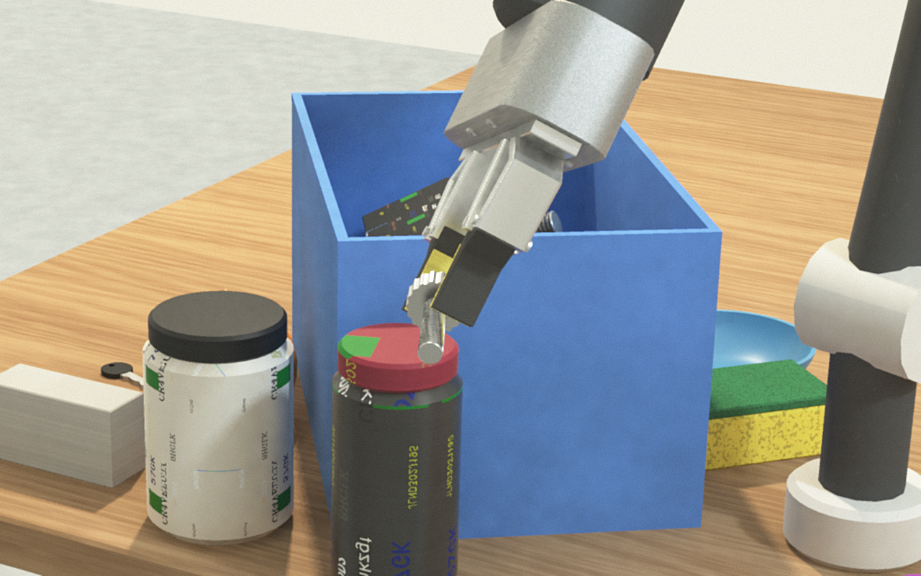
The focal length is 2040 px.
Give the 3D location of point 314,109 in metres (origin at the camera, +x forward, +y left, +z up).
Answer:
(1.308, 0.093, 0.114)

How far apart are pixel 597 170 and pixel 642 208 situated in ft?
0.391

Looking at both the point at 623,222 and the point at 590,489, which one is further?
the point at 623,222

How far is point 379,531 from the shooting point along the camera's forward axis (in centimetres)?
99.7

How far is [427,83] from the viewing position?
5811 mm

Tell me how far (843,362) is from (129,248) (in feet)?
2.162

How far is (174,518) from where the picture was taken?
1.076 meters

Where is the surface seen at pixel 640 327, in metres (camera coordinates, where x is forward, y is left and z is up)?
(1.071, -0.094, -0.021)

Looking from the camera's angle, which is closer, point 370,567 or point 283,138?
point 370,567

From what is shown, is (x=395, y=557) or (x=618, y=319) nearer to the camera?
(x=395, y=557)

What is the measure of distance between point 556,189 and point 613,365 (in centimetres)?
32.2

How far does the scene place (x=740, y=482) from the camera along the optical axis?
1.173 m

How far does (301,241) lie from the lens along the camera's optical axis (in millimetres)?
1264

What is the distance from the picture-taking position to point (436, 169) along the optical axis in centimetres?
133.4

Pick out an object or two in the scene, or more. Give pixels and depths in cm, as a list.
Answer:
- key (121, 373): 129.4 cm
- jar (395, 456): 98.2 cm

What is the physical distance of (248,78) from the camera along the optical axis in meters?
5.812

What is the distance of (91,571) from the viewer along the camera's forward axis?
1088mm

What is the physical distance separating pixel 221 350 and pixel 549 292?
0.560 feet
